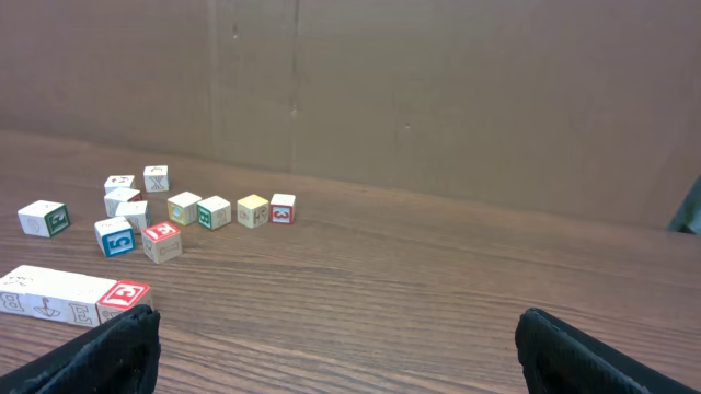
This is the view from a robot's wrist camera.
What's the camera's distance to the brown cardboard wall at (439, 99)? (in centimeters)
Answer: It's roughly 55.1 centimeters from the lens.
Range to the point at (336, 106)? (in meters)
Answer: 0.580 meters, roughly.
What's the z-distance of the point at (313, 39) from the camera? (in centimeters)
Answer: About 54.2 centimeters from the camera.
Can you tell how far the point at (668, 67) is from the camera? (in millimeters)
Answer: Somewhere near 490 millimeters.
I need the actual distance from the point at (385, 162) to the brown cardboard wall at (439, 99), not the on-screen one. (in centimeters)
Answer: It comes to 13.5 centimeters.
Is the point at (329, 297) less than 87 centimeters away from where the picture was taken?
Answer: yes
